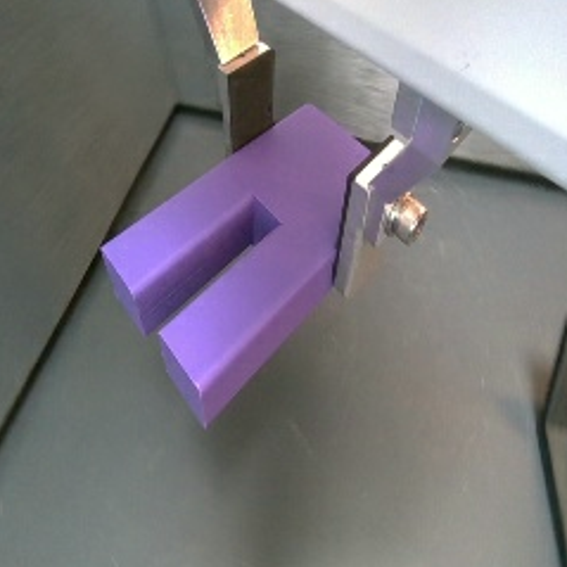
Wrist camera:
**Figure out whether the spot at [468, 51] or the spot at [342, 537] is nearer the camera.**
spot at [468, 51]

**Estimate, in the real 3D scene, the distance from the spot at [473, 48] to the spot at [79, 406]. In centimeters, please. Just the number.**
19.2

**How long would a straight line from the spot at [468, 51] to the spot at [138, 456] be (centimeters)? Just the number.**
17.0

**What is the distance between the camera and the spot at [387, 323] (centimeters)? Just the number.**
21.1

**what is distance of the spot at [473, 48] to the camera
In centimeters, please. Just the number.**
6.2

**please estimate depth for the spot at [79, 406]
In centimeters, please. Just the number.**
17.9

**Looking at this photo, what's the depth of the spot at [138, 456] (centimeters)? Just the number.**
16.9

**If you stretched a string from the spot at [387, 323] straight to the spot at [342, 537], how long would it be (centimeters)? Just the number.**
9.0

